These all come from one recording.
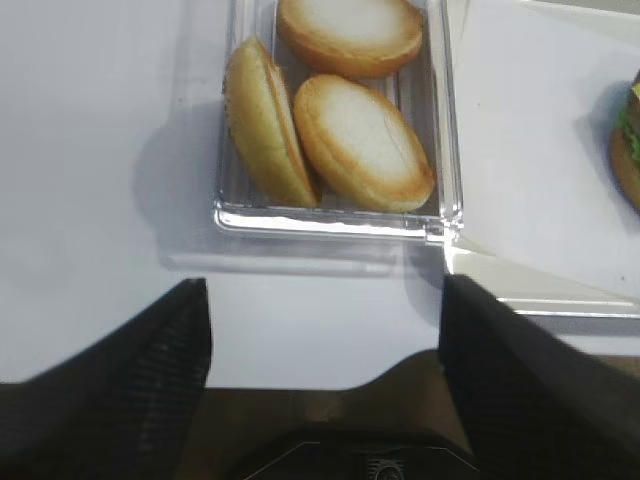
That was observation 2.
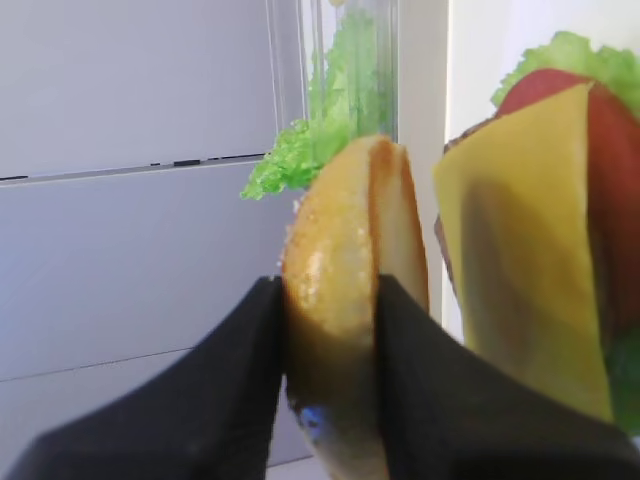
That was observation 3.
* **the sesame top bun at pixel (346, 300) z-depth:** 4 in
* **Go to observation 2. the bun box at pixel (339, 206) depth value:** 10 in
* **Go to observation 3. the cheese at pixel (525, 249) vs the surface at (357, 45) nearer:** The cheese at pixel (525, 249)
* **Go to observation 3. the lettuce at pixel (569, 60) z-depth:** 5 in
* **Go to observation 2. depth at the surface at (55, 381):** 3 in
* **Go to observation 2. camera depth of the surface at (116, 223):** 11 in
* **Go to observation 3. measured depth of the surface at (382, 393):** 4 in
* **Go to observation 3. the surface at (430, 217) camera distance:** 11 in
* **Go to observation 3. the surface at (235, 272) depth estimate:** 37 in
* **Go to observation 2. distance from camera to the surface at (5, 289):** 11 in
